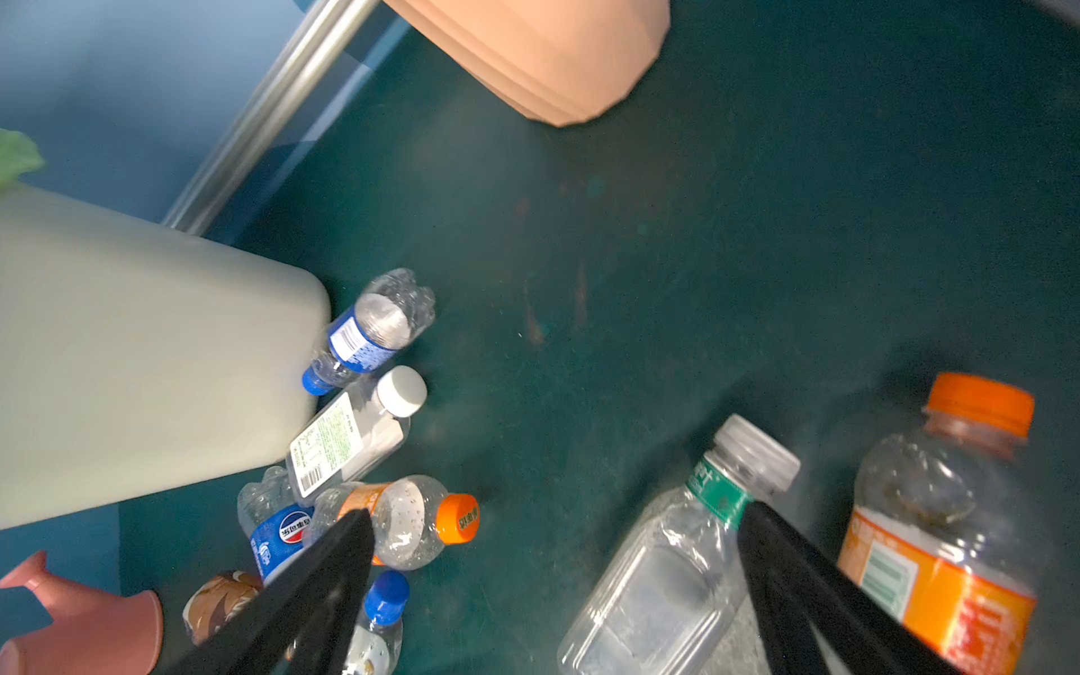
At which pixel can you see a blue label, and how far away, in meters?
Answer:
(293,526), 0.346 meters
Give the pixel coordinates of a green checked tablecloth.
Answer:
green checked tablecloth not visible
Where in the image do you see an orange cap, and how far from the camera (in meters)?
Answer:
(459,518), 0.271 meters
